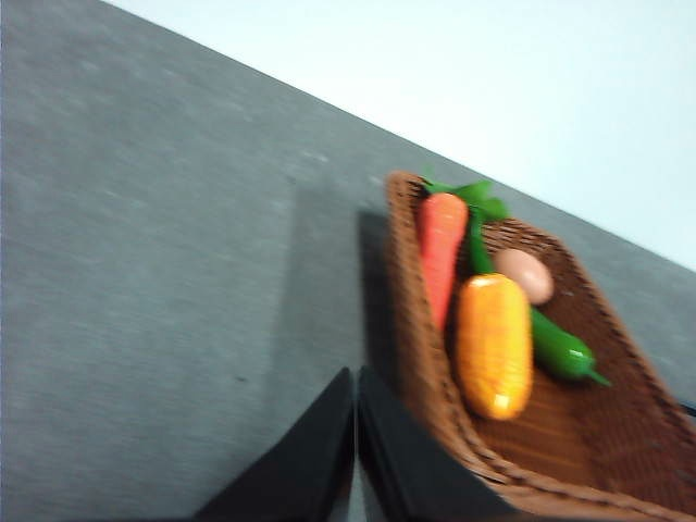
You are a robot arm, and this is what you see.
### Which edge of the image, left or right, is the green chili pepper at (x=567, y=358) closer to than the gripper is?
Right

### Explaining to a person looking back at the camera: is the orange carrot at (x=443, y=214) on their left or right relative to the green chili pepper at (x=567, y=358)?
Right

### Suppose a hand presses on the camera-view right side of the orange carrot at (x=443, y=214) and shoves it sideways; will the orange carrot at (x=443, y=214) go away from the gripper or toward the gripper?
Toward the gripper

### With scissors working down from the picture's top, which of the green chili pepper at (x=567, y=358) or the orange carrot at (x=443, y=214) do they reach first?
The orange carrot

